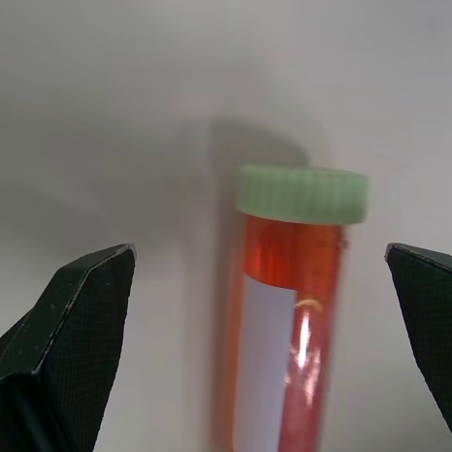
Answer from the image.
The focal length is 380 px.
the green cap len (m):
0.03
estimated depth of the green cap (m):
0.10
